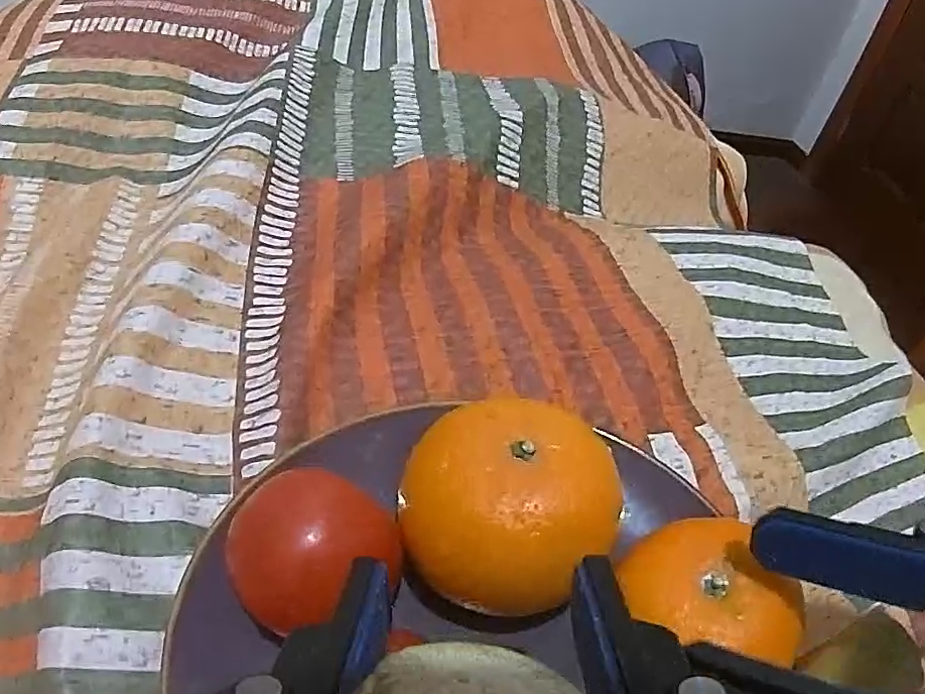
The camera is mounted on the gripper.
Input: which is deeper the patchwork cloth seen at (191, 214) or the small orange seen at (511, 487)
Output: Between the patchwork cloth seen at (191, 214) and the small orange seen at (511, 487), the one lying at greater depth is the patchwork cloth.
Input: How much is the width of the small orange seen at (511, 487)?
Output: Width-wise, the small orange seen at (511, 487) comes in at 6.2 cm.
